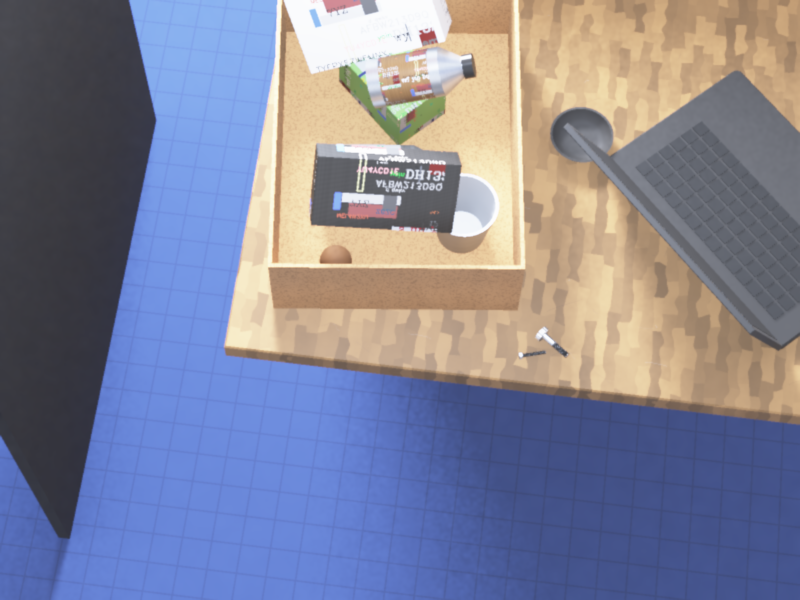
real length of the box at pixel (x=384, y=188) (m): 0.17
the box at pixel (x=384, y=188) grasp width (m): 0.10
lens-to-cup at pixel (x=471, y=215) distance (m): 2.25
